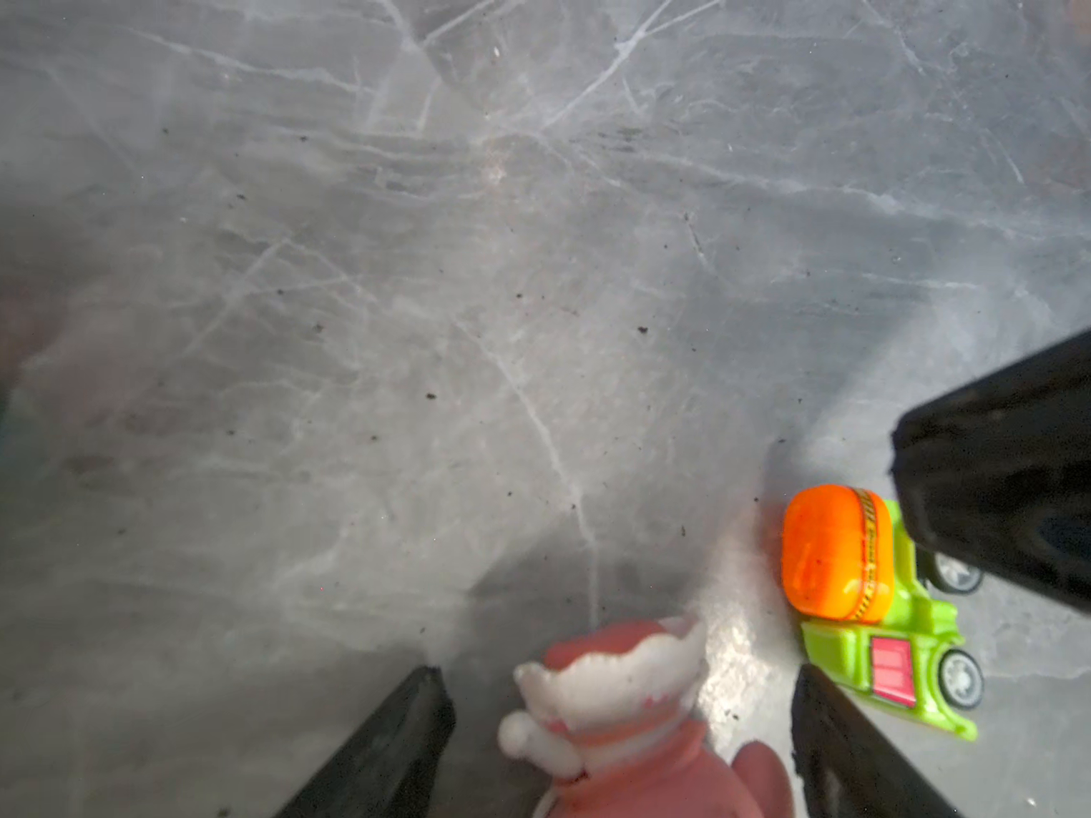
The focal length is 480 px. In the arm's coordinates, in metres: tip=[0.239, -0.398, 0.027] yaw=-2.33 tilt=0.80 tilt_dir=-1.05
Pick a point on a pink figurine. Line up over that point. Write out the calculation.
Pink figurine: at (638, 742)
Spot straight below the gripper: (612, 698)
Error right in the picture ≈ 0.001 m
Error up in the picture ≈ -0.004 m
Picture right, in the arm's axes = (cos(yaw), sin(yaw)) = (cos(-2.33), sin(-2.33)) = (-0.688, -0.725)
Picture up, in the arm's axes = (-sin(yaw), cos(yaw)) = (0.725, -0.688)
Move = error right × picture right + error up × picture up = 0.001 × (-0.688, -0.725) + (-0.004) × (0.725, -0.688) = (-0.004, 0.002) m
Target = tip + move = (0.239, -0.398) + (-0.004, 0.002) = (0.235, -0.396) m
Distance to move = √((-0.004)² + 0.002²) = 0.004 m
Lined up before the move (within 0.02 m)? 0.004 < 0.02, so yes
